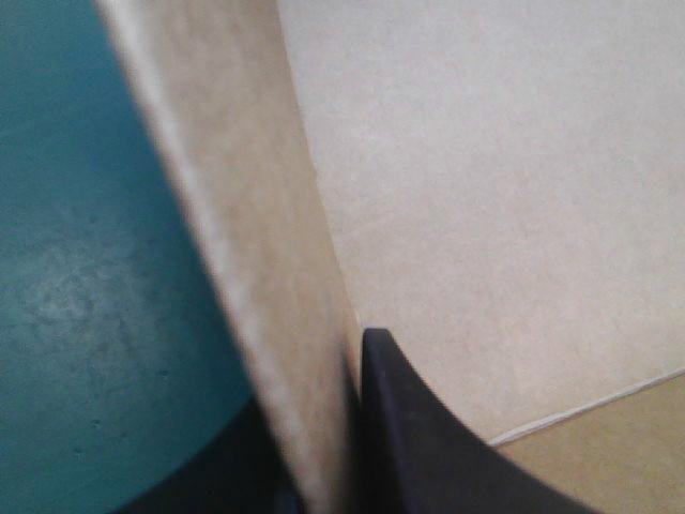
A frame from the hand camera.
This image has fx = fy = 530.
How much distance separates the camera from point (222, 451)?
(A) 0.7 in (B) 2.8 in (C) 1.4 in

B

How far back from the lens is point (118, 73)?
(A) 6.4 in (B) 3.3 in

A

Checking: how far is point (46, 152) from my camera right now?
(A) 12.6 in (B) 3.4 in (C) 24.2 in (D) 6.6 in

D

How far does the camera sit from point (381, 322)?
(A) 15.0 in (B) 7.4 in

B

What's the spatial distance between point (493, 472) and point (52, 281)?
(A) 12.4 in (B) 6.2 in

B

